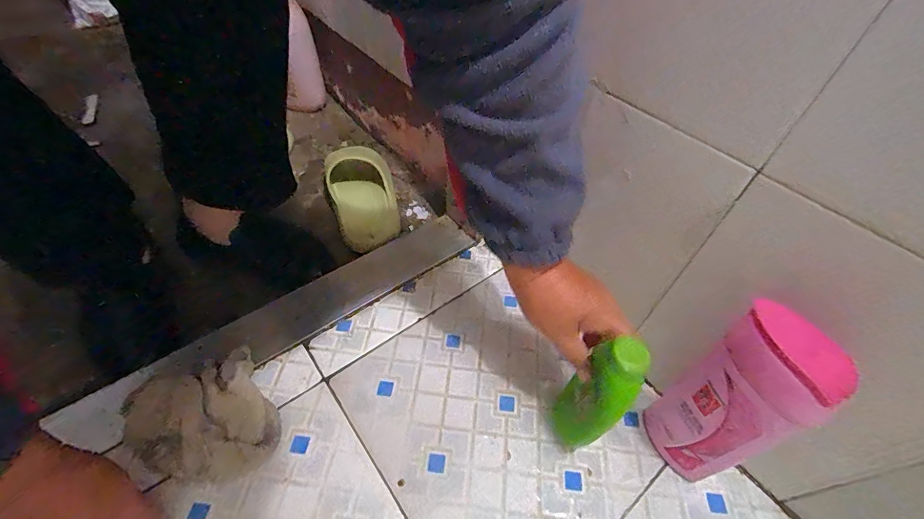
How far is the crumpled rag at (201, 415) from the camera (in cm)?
39.1
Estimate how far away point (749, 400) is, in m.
0.326
